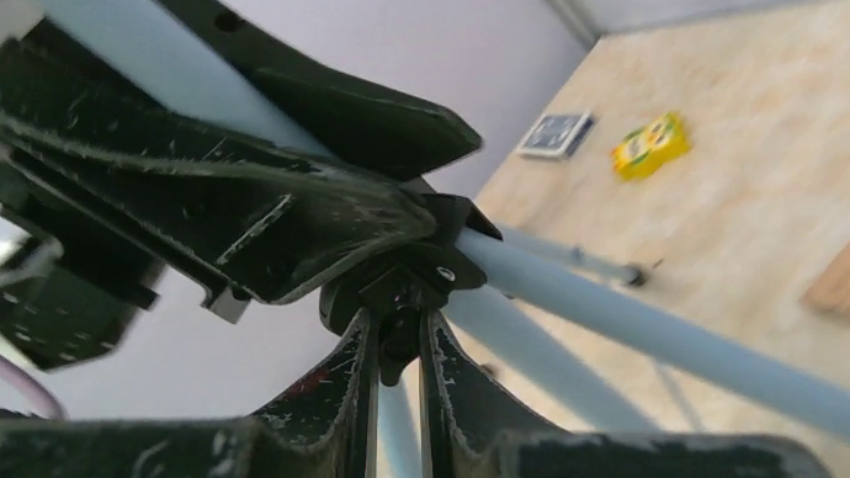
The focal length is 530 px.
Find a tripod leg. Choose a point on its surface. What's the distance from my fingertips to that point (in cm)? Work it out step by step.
Where the fingertips would meet: at (402, 319), depth: about 14.9 cm
Tripod leg: at (821, 399), depth: about 13.7 cm
Ahead = object depth - fingertip depth = 13.7 - 14.9 = -1.2 cm
Right of the fingertips: about 10.9 cm
Down from the fingertips: about 2.0 cm
Distance = sqrt(ahead^2 + right^2 + down^2) = sqrt((-1.2)^2 + 10.9^2 + 2.0^2) = 11.1 cm
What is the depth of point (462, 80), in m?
0.76
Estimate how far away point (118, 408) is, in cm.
70.1
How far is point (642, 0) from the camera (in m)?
0.66
